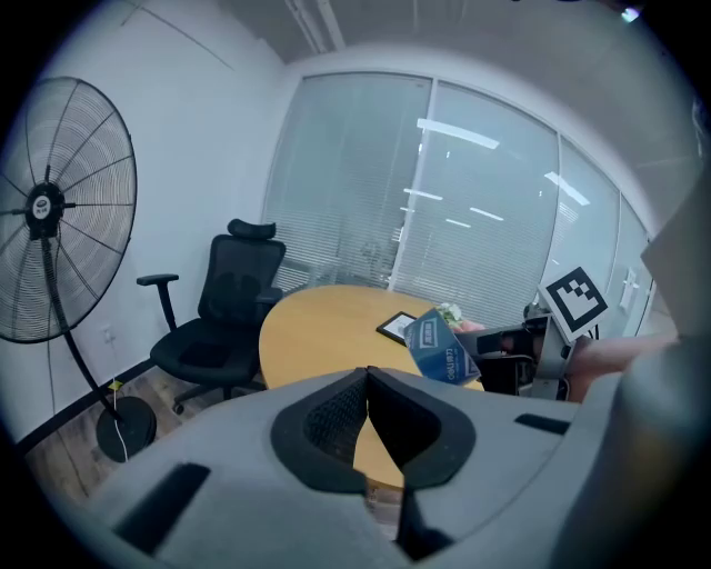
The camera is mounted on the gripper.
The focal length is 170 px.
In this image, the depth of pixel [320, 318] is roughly 53 centimeters.
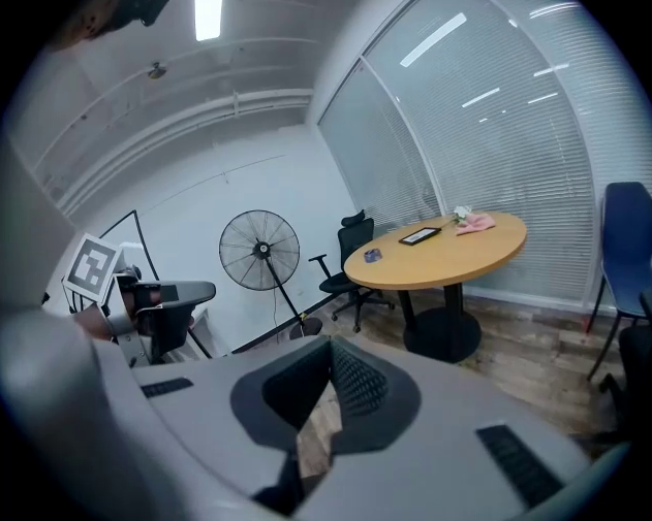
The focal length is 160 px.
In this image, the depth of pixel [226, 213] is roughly 160 centimeters.
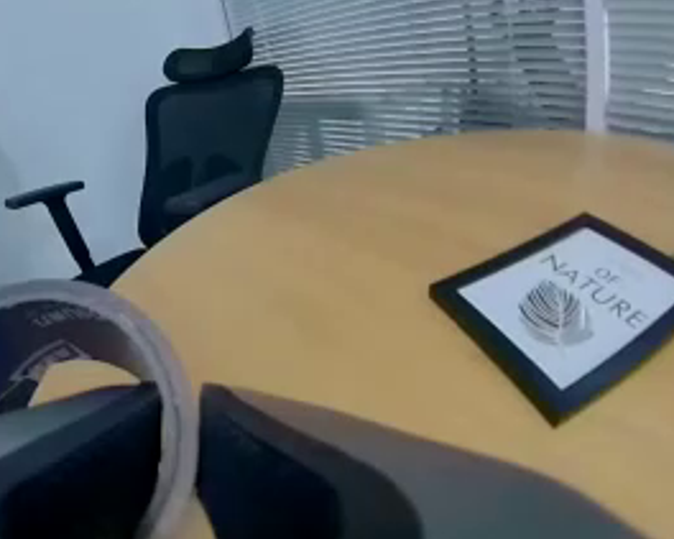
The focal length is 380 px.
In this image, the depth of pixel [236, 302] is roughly 37 centimeters.
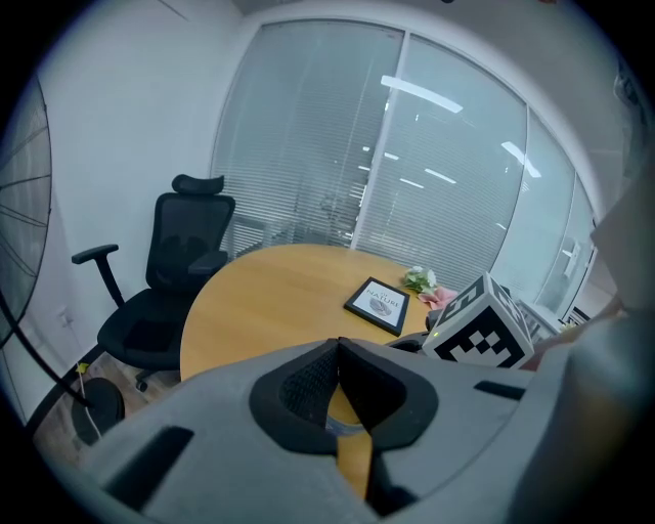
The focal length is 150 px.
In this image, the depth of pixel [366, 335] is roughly 31 centimeters.
